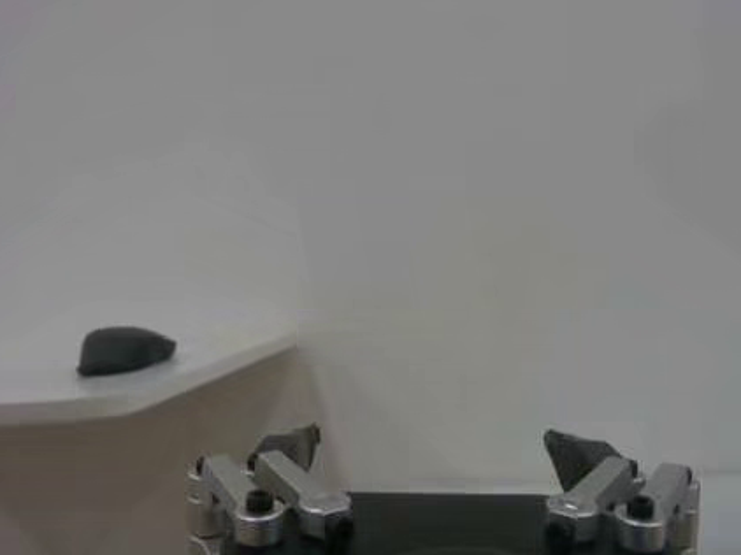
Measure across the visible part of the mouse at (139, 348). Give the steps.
Physical size ≈ 8.6 cm
Opposite edges: (80, 355), (176, 344)
Apparent size = √((176 − 80)² + (355 − 344)²) = 97 px
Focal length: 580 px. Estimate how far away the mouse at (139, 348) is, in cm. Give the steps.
Distance from the camera = focal length × physical size / apparent size = 580 × 8.6 / 97 = 51.4 cm
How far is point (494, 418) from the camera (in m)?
0.70
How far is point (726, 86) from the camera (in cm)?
62.4
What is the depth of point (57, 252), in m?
0.77
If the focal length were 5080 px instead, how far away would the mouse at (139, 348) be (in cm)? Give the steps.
Distance from the camera = focal length × physical size / apparent size = 5080 × 8.6 / 97 = 450.4 cm
